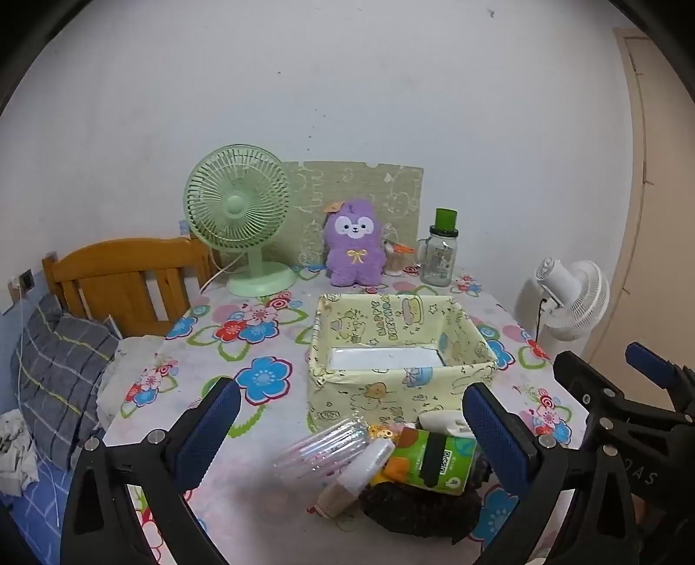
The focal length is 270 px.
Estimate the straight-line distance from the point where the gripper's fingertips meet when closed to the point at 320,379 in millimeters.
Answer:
106

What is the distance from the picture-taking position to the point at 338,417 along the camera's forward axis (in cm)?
25.9

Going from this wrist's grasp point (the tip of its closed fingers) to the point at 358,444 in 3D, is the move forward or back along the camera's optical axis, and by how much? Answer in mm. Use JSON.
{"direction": "forward", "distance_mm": 109}

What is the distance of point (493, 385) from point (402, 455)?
21.1 cm

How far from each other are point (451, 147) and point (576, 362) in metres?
0.691

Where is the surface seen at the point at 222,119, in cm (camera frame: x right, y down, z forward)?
(-33.1, -47.5, 51.1)

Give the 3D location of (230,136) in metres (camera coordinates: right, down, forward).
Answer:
(-0.308, -0.429, 0.538)

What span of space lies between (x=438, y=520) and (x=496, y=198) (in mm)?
800

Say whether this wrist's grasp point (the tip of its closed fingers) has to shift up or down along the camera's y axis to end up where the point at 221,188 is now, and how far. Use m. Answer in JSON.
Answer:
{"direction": "up", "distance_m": 0.239}

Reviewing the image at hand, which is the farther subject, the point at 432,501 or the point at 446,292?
the point at 446,292

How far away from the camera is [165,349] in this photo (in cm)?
38.1

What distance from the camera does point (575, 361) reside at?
0.101 metres

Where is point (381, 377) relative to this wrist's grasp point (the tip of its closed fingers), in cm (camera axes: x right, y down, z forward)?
(2.8, 3.1, 10.1)

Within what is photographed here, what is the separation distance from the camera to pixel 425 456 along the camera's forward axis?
0.647ft

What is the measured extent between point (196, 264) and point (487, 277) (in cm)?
89.0

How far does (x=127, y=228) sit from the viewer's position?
599mm

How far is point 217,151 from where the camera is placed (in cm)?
37.4

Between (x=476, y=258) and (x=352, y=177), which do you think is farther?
(x=476, y=258)

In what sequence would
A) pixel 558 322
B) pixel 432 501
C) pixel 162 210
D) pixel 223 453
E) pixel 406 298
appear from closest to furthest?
pixel 432 501 → pixel 223 453 → pixel 406 298 → pixel 162 210 → pixel 558 322

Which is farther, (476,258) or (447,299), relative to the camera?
(476,258)

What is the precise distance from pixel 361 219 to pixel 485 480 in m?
0.571

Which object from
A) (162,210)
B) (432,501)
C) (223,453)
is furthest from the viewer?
(162,210)

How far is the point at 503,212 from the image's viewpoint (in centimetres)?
69.0

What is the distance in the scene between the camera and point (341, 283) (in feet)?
1.994

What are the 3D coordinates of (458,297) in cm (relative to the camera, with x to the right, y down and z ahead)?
(24.9, -1.4, 58.3)

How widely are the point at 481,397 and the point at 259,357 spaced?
354mm

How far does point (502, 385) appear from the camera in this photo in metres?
0.336
